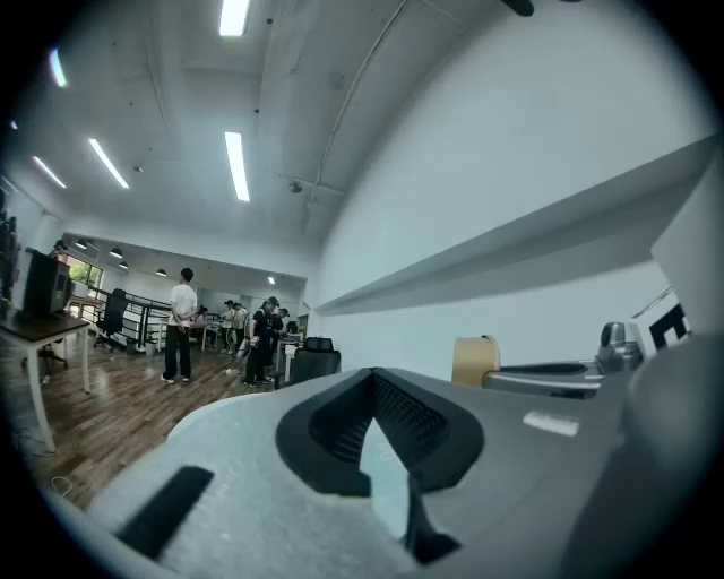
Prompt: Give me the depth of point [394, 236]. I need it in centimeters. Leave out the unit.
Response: 90.6

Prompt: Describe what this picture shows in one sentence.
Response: A fisheye view past a gripper shows a bright office-like room with a wooden floor, white walls, ceiling strip lights and several people standing in the background.

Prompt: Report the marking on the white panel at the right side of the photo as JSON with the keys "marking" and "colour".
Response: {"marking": "blocky square pattern, like a fiducial marker", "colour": "black"}

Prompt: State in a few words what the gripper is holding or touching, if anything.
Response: Nothing that can be clearly seen

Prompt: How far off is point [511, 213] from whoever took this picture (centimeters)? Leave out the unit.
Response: 35.4

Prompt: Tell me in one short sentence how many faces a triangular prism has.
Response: A triangular prism has five faces.

